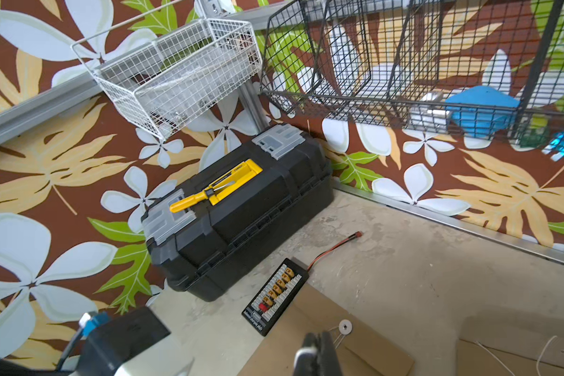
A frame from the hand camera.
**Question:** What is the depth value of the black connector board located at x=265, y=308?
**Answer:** 0.475 metres.

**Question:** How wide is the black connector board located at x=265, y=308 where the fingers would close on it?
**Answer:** 0.069 metres.

